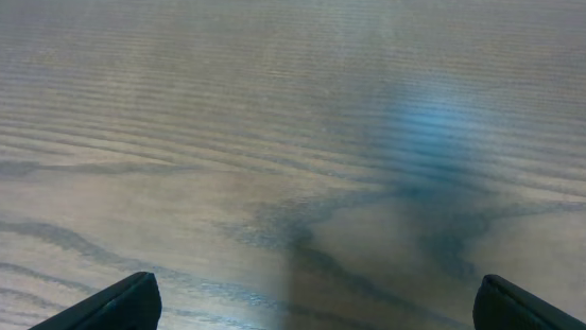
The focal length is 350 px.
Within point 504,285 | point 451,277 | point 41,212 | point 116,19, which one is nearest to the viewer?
point 504,285

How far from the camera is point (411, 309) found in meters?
0.179

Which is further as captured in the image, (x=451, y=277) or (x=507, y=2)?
(x=507, y=2)

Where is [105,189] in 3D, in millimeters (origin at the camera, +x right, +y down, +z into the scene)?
(-125, 16, 237)

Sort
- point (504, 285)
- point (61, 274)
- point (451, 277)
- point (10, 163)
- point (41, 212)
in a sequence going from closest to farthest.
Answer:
point (504, 285), point (451, 277), point (61, 274), point (41, 212), point (10, 163)

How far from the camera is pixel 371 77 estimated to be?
244 millimetres

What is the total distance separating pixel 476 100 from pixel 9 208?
1.060 ft

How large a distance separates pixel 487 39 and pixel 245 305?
0.245 metres

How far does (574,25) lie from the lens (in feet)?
0.781

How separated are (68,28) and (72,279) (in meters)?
0.219

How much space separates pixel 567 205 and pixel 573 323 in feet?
0.538

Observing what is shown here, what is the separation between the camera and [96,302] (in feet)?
0.248

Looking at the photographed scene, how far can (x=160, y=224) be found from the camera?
0.221 m

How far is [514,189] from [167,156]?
0.731ft

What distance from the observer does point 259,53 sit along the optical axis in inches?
10.53

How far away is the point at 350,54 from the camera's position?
10.03 inches

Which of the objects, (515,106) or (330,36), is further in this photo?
(330,36)

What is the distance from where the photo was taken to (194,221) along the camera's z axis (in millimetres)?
218

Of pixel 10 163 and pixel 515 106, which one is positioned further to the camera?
pixel 10 163

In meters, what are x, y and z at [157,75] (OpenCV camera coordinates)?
(-0.104, -0.069, 0.272)

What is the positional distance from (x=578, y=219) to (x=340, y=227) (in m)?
0.135

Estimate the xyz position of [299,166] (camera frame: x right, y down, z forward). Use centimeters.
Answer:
(0.5, 0.1, 22.3)

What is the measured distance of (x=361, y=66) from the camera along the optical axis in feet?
0.816
